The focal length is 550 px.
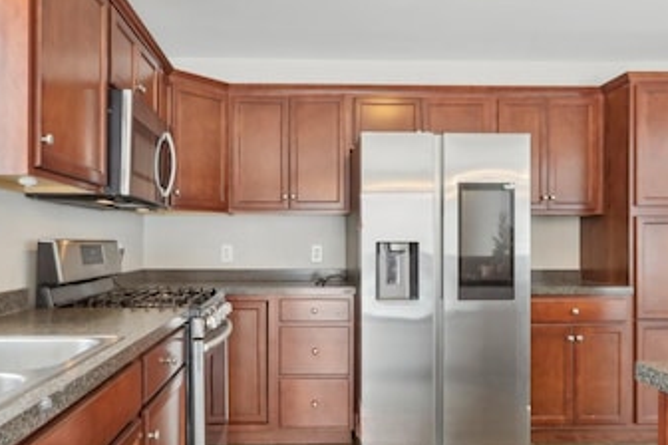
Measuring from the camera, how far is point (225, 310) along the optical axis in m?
2.51

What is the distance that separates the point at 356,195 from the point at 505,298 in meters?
1.01

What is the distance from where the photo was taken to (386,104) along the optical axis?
3575 mm

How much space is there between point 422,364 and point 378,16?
1.96 metres

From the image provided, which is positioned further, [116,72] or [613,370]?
[613,370]

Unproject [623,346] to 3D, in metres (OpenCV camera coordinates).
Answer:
(1.70, 0.74, 3.29)

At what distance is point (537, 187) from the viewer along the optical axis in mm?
3620

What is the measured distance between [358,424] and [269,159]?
170 cm

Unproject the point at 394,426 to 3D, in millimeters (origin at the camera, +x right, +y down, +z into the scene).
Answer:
(325, 1121, 2971)

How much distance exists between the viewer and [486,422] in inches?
118

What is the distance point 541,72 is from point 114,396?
3.63m

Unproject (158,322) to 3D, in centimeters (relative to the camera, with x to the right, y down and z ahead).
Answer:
(-58, 33, 174)

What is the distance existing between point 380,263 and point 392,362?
21.7 inches

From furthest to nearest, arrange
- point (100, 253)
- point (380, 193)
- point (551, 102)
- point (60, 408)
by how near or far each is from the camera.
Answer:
point (551, 102)
point (380, 193)
point (100, 253)
point (60, 408)

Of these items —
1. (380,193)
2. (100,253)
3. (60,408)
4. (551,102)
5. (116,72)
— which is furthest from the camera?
(551,102)

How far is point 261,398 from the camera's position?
122 inches

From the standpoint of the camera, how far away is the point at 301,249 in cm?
380

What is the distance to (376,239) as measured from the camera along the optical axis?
300cm

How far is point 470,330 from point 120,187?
1989mm

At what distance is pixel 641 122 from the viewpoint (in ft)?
11.1

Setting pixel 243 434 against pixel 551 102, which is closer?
pixel 243 434

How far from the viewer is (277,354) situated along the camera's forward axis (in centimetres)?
312

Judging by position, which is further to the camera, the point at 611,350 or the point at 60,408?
the point at 611,350
